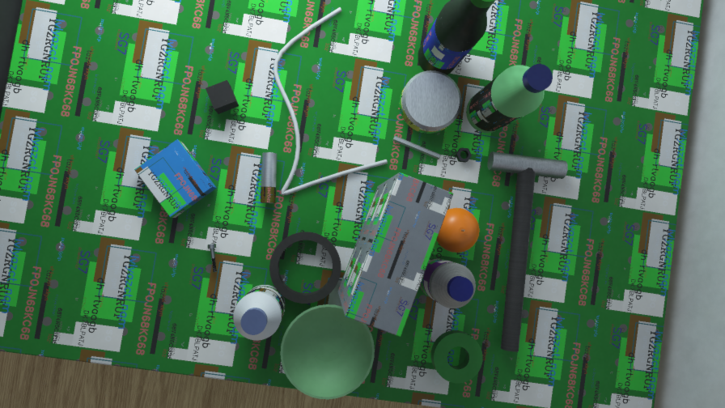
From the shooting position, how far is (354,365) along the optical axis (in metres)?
0.74

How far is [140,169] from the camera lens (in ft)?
2.35

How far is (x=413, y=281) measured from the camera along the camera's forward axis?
0.56 m

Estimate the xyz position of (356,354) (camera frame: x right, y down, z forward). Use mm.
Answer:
(-9, 211, 746)

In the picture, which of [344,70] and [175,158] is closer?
[175,158]

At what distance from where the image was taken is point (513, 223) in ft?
2.53

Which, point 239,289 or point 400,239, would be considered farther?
point 239,289

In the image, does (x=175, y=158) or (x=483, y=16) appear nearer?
(x=483, y=16)

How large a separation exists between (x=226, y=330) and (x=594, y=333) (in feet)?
1.76

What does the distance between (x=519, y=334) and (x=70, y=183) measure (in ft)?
2.17

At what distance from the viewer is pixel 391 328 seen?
0.56 metres

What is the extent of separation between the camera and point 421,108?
0.74m

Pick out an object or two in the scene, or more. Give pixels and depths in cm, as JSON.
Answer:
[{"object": "bottle", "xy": [448, 283], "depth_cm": 65.5}, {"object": "battery", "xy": [269, 177], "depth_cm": 73.7}, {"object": "hammer", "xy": [520, 232], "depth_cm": 76.0}]

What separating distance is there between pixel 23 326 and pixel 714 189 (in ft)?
3.25

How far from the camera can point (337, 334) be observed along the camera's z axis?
29.65 inches

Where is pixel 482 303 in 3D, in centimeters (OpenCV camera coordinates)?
(17.5, 14.6, 77.7)

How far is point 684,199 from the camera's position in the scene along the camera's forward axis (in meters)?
0.83

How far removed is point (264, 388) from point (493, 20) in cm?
119.8
